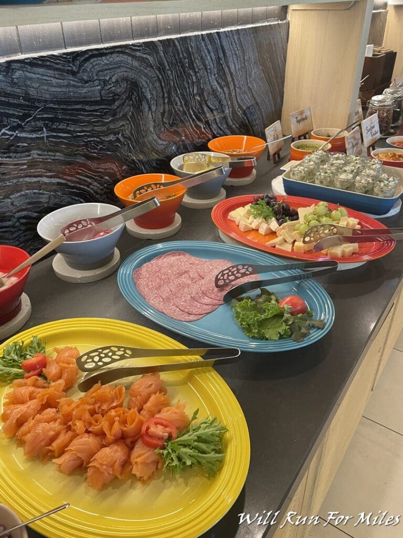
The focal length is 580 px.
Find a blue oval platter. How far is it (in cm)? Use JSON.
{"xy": [224, 315], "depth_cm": 107.2}
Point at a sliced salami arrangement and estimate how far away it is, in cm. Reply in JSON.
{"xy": [183, 285], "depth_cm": 112.9}
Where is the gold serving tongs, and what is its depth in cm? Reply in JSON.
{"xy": [127, 353], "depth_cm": 94.0}
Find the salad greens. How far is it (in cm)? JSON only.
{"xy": [272, 318], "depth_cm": 102.4}
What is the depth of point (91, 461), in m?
0.823
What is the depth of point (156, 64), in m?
1.420
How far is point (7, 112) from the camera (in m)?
1.116
